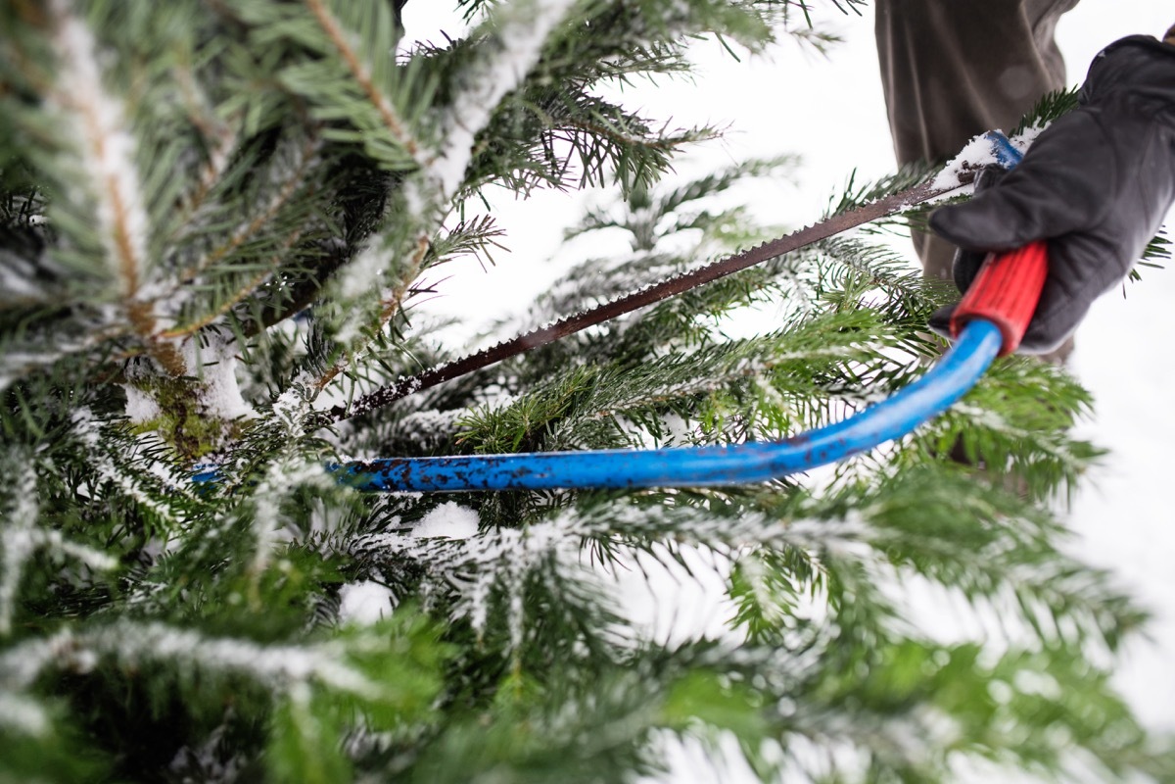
The width across the red saw handle works out to 1.6 inches.
The breadth of the blue metal tube is about 0.9 inches.
The camera depth at the blue metal tube is 17.5 inches.
